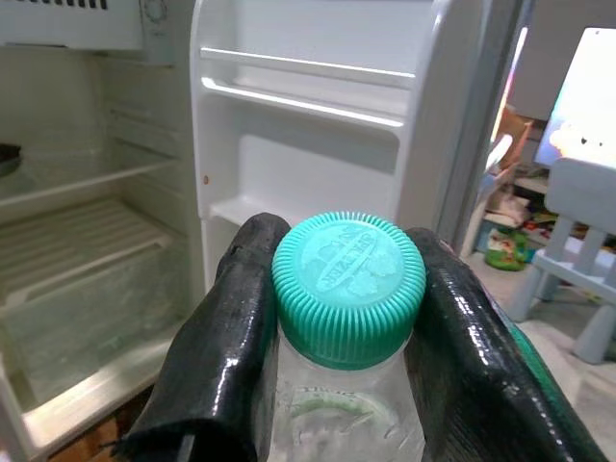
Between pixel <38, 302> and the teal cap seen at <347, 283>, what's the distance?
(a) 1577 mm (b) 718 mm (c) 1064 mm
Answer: b
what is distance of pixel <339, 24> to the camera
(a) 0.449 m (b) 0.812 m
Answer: a
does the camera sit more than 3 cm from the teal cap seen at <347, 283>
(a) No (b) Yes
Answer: b
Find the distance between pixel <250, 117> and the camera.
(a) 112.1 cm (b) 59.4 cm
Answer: b
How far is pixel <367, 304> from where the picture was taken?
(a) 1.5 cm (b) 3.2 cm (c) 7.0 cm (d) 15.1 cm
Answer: c
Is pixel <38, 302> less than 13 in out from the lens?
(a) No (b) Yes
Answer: a
